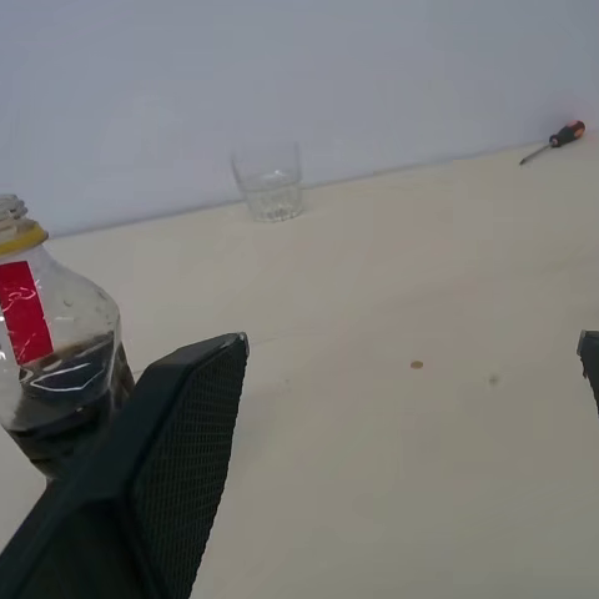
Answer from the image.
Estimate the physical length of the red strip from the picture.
3.5cm
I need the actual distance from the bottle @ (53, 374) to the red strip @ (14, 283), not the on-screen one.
3.6cm
